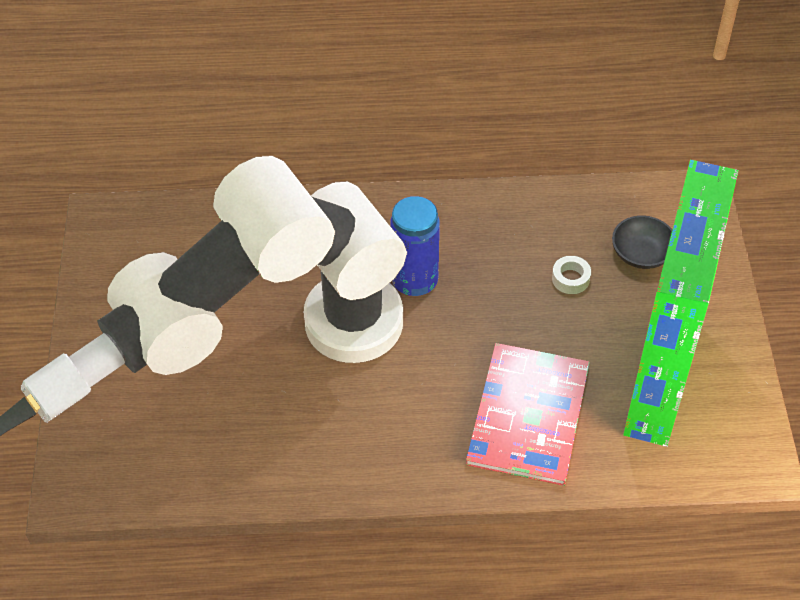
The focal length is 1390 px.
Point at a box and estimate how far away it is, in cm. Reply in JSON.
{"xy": [681, 301], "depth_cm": 150.8}
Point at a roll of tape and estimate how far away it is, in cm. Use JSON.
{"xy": [575, 266], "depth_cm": 190.1}
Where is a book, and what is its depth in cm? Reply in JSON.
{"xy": [528, 414], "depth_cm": 175.7}
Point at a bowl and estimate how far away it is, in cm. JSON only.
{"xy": [642, 241], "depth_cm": 193.3}
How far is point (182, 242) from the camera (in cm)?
194.4
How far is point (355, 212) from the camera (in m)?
1.68
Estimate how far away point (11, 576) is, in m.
2.37
